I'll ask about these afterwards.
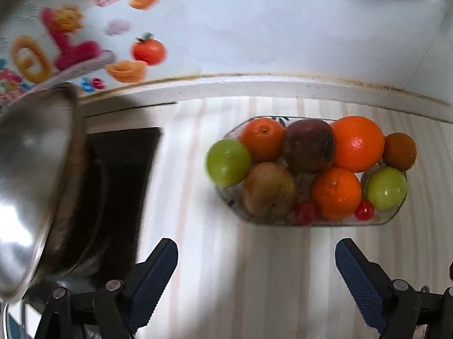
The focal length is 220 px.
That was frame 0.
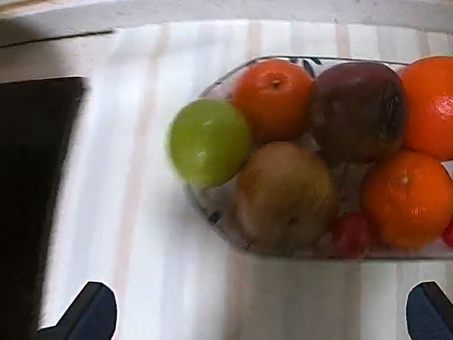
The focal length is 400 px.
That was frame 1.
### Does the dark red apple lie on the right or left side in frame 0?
Right

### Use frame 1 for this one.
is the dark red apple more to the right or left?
Right

